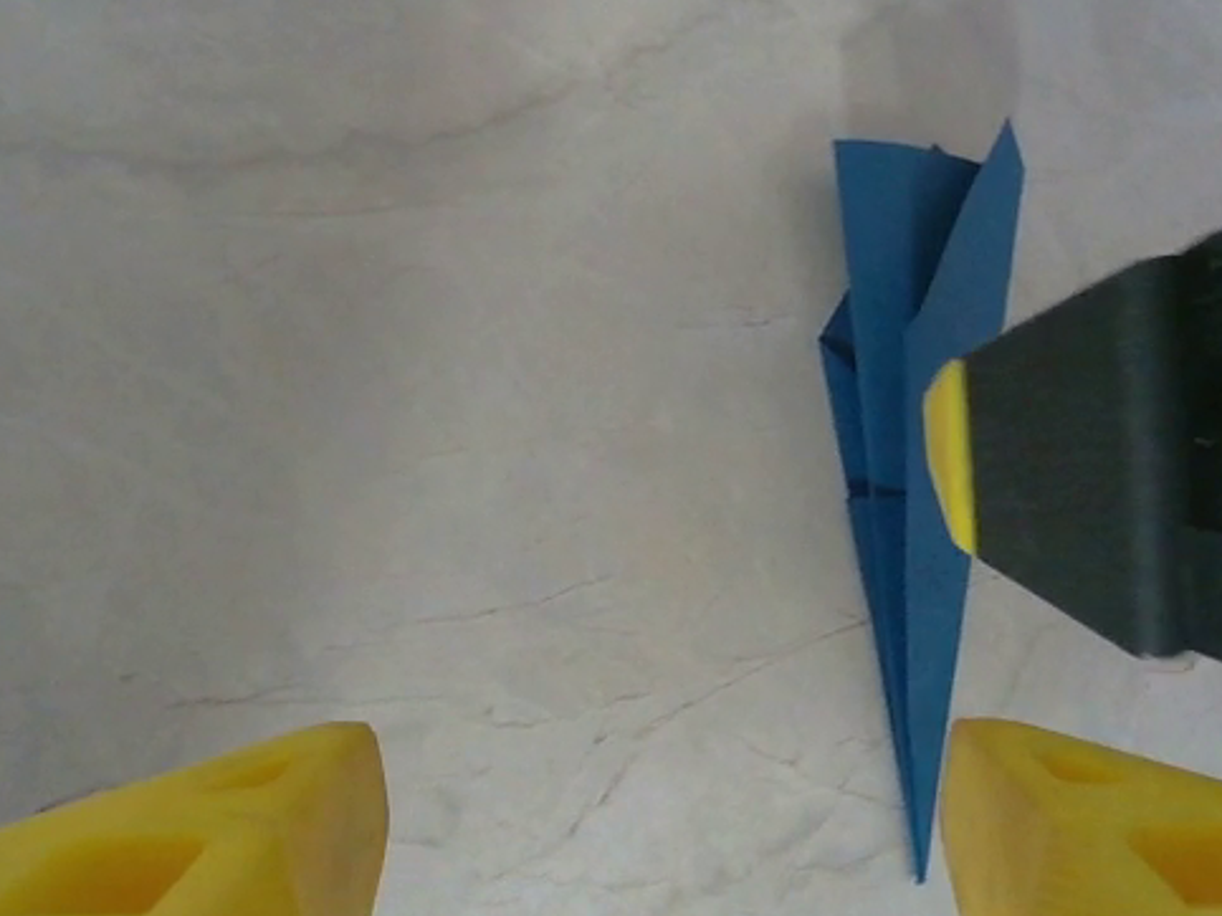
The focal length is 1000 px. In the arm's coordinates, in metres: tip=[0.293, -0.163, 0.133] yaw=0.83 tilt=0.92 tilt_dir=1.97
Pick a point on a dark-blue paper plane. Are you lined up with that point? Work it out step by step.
Dark-blue paper plane: pixel (929, 218)
Spot straight below the gripper: (366, 773)
Error right in the image ≈ 0.140 m
Error up in the image ≈ 0.147 m
Image right, in the arm's axes = (cos(yaw), sin(yaw)) = (cos(0.83), sin(0.83)) = (0.675, 0.738)
Image up, in the arm's axes = (-sin(yaw), cos(yaw)) = (-0.738, 0.675)
Move = error right × image right + error up × image up = 0.140 × (0.675, 0.738) + 0.147 × (-0.738, 0.675) = (-0.014, 0.203) m
Goal = tip + move = (0.293, -0.163) + (-0.014, 0.203) = (0.279, 0.040) m
Distance to move = √((-0.014)² + 0.203²) = 0.203 m
Lined up (within 0.02 m)? 0.203 ≥ 0.02, so no
